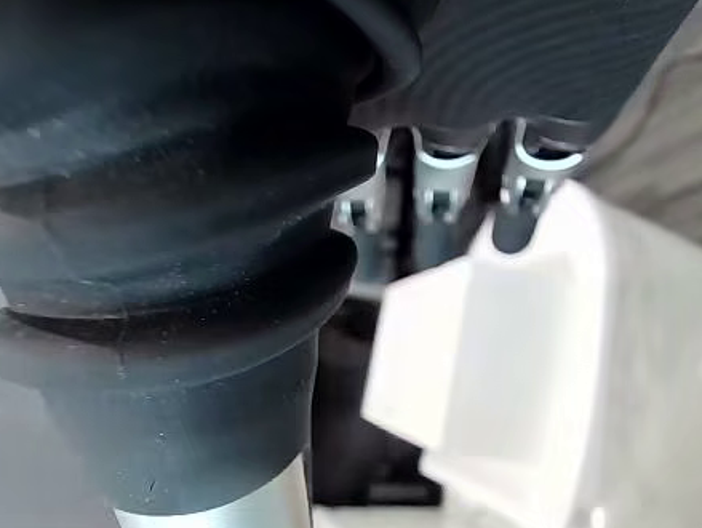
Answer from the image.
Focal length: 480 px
[INFO] front-most of the surface at (432, 189), the surface at (592, 376): the surface at (432, 189)
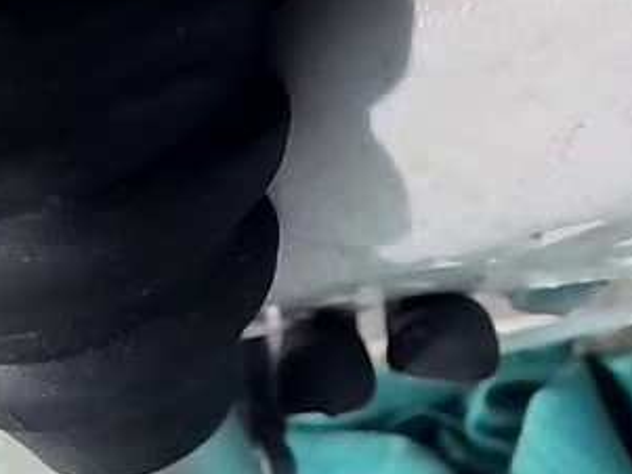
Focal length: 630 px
[INFO] front-most of the surface at (200, 443), the surface at (595, 11): the surface at (595, 11)
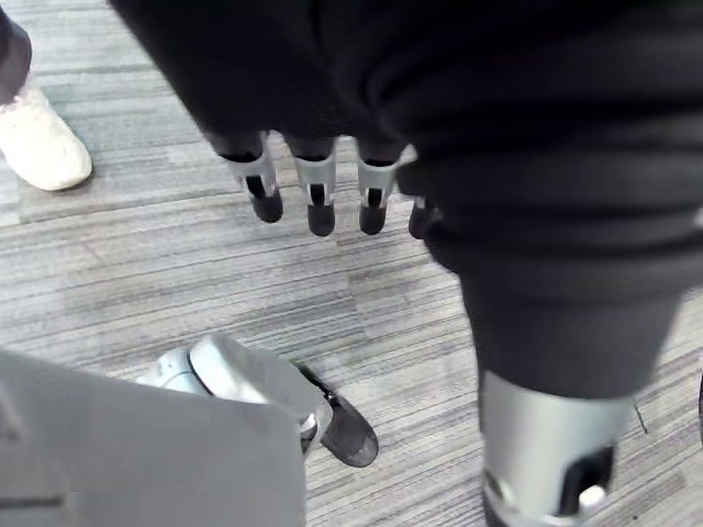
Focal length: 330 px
[INFO] front-most of the surface at (192, 21), the surface at (105, 380): the surface at (192, 21)
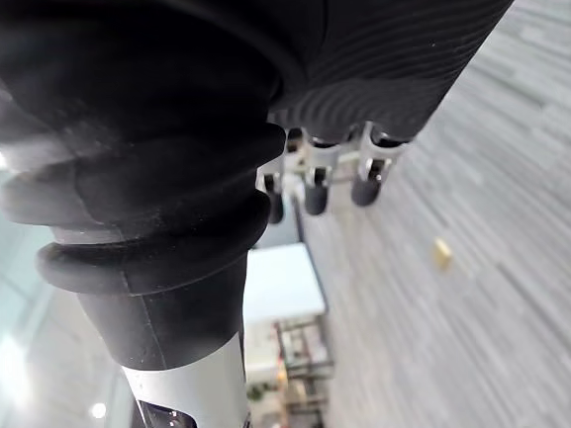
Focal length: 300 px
[INFO] front-most of the surface at (264, 153), the surface at (492, 107): the surface at (264, 153)
